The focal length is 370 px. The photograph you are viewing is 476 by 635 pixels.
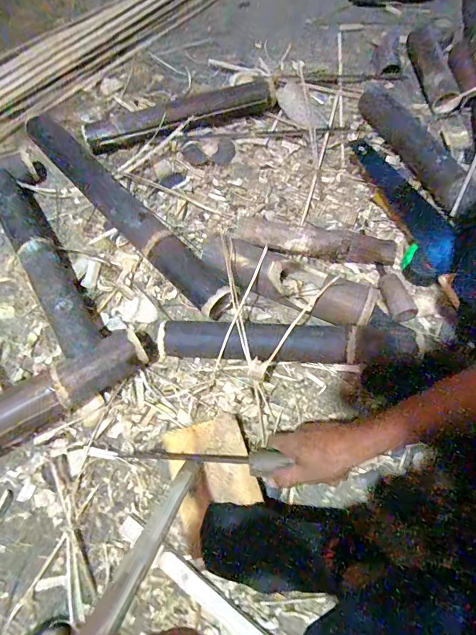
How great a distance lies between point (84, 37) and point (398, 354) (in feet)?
3.294

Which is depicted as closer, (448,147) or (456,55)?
(448,147)

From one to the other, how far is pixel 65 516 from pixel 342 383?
46.5 centimetres

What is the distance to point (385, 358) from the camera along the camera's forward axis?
23.49 inches

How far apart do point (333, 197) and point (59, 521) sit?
740mm

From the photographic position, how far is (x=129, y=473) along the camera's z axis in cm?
56.4

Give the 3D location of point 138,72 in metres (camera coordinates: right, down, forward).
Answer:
(-0.231, -0.566, 0.859)

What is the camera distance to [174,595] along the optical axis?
50.8 centimetres

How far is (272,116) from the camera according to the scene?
816 mm

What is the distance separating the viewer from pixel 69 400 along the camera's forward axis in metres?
0.542

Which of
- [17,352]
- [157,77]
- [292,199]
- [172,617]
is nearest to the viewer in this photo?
[172,617]

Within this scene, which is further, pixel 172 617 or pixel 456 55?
pixel 456 55

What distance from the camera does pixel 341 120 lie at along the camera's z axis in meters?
0.813

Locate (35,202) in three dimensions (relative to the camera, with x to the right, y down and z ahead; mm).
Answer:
(-399, -227, 731)

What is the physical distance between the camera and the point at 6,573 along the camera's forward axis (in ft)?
1.680

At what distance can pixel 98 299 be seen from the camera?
2.179 ft

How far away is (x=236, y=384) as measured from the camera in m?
0.612

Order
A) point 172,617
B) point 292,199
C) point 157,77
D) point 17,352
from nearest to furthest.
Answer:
1. point 172,617
2. point 17,352
3. point 292,199
4. point 157,77

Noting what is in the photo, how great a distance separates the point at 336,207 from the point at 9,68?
2.618ft

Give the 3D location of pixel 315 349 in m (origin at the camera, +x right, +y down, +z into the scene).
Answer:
(0.130, 0.053, 0.620)

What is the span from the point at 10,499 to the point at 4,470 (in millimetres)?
43

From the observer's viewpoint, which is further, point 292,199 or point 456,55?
point 456,55

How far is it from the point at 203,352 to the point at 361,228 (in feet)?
1.293
